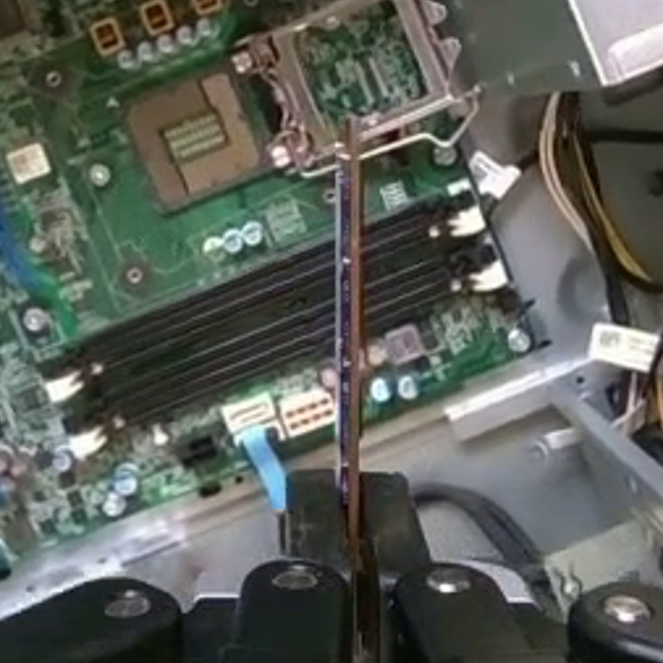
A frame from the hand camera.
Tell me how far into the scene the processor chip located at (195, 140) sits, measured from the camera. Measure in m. 0.366
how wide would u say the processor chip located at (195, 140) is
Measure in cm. 4.1
